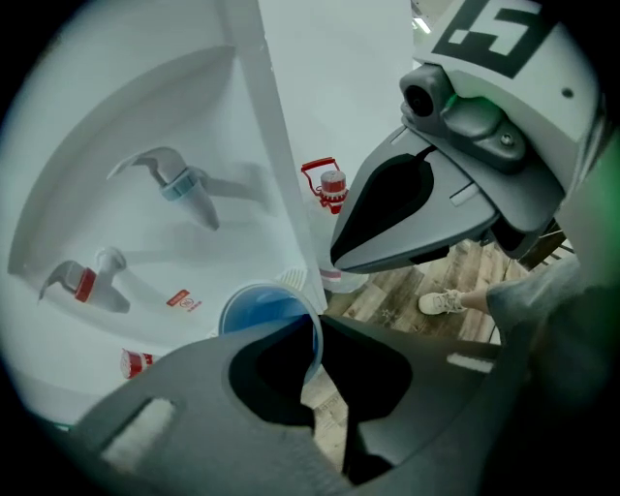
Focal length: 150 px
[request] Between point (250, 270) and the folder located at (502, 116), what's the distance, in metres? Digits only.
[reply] folder not visible
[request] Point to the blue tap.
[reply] (181, 186)
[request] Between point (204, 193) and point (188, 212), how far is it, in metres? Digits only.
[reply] 0.017
